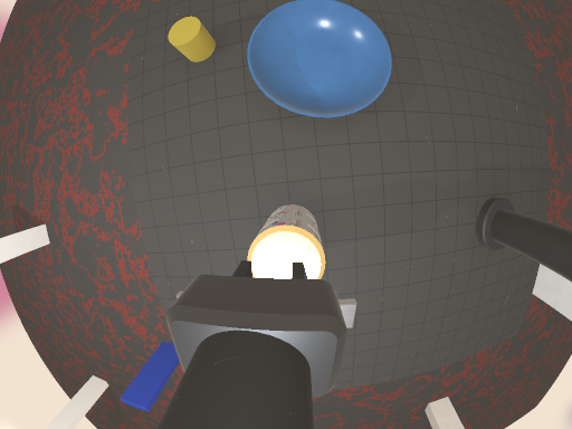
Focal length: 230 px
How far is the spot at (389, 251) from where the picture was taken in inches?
12.1 inches
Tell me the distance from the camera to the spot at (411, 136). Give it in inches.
10.8 inches
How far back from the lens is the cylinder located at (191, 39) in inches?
8.4 inches
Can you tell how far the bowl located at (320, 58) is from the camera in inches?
10.2 inches
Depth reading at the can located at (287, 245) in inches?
7.3 inches
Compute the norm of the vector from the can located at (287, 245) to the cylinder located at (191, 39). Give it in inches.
10.5 inches
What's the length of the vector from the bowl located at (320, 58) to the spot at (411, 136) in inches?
6.3 inches
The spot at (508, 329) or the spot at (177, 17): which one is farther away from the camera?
the spot at (508, 329)
